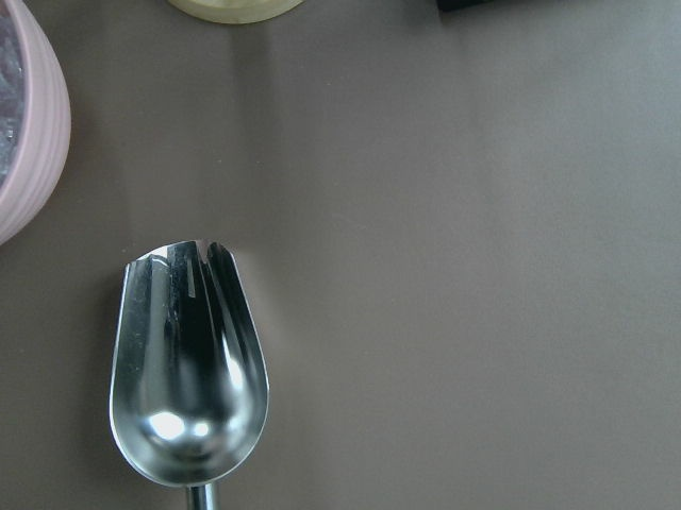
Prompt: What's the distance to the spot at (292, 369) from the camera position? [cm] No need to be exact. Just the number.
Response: 33

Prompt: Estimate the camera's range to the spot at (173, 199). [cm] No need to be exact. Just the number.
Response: 33

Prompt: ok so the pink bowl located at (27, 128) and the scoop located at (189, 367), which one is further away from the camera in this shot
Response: scoop

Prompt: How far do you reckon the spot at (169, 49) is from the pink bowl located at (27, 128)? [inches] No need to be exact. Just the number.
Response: 5

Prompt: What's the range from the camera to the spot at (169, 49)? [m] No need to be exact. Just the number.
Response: 0.33

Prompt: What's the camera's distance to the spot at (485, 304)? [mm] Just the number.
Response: 324

